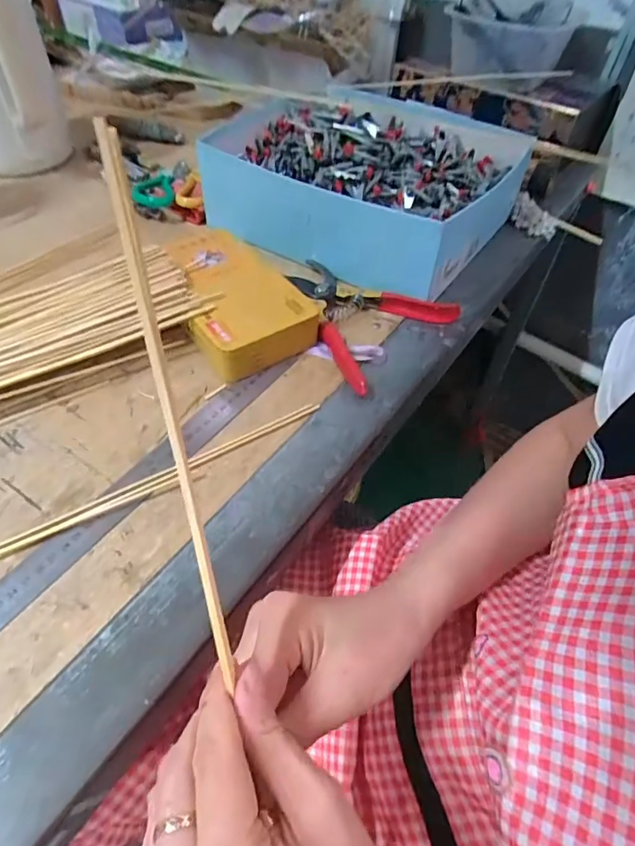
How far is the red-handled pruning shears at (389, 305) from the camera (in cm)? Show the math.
Opposite edges: (288, 276), (459, 315)
True size across the line of sight ≈ 18.1 cm
Size in the image = √((459 − 288)² + (315 − 276)²) = 175 px
Focal length ≈ 490 px
Distance from the camera = focal length × true size ÷ size in the image = 490 × 18.1 ÷ 175 = 50.7 cm
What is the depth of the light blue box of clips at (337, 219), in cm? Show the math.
Opposite edges: (200, 138), (498, 232)
True size across the line of sight ≈ 38.4 cm
Size in the image = √((498 − 200)² + (232 − 138)²) = 312 px
Distance from the camera = focal length × true size ÷ size in the image = 490 × 38.4 ÷ 312 = 60.3 cm
